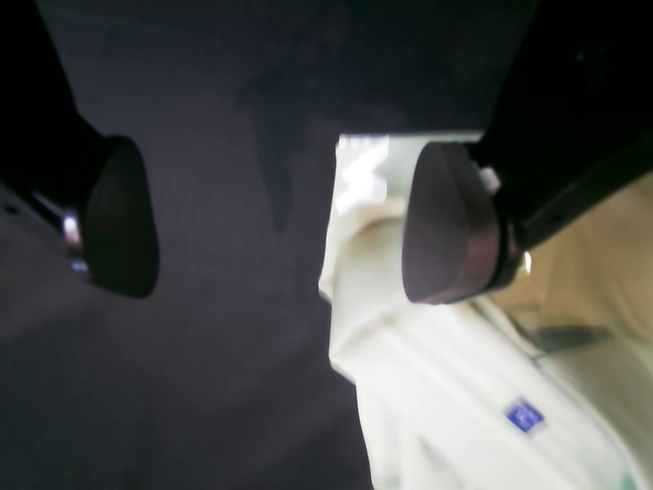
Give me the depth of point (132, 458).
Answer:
24 cm
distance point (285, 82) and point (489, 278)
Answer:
21 cm
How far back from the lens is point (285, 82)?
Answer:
24 cm
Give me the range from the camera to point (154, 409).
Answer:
24 cm
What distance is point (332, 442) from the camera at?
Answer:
23 cm
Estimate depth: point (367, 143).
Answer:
23 cm
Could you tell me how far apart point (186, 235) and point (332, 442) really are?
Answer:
16 cm
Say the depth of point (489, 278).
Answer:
8 cm
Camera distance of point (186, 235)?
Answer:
24 cm
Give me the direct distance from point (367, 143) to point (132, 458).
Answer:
26 cm
